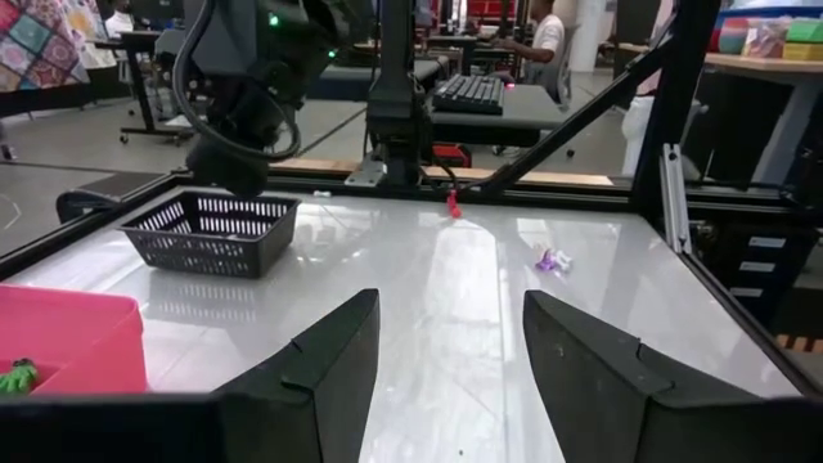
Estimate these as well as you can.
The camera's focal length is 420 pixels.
Q1. To grab the pink bin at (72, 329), do I steer left or right?
A1. left

Q2. how far forward along the gripper's pointing direction is the pink bin relative to the finger tips
Report lengths in inches.
A2. roughly 6 inches

Q3. What vertical correction in the tool frame aligns the tool tip with the pink bin? Report lengths in inches.
A3. 4 inches down

